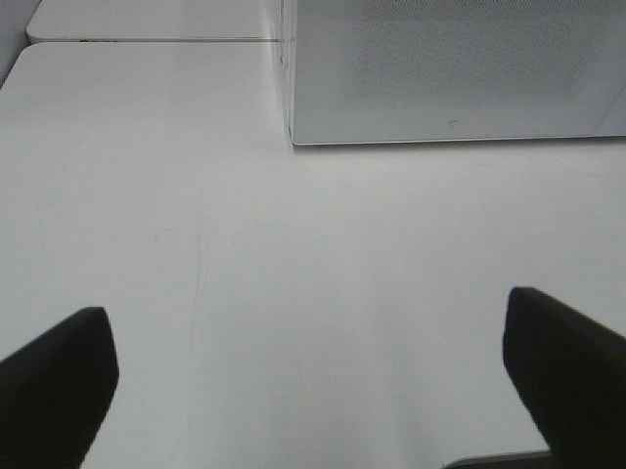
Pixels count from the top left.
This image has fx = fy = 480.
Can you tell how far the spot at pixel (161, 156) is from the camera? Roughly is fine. 21 inches
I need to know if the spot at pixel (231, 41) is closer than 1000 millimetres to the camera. yes
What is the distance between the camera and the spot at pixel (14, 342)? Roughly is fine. 15 inches
